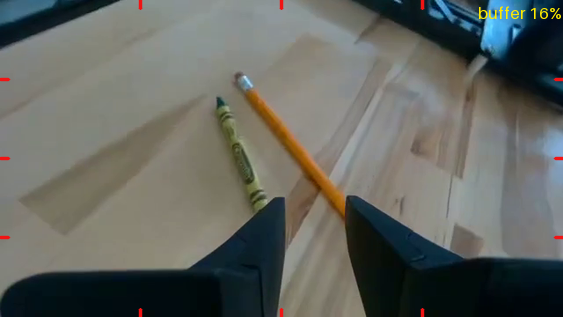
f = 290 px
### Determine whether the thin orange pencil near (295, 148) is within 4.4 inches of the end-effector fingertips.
Yes.

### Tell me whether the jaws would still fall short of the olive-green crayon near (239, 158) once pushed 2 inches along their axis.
Yes.

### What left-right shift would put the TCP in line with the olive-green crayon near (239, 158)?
About 1.5 inches to the left, I think.

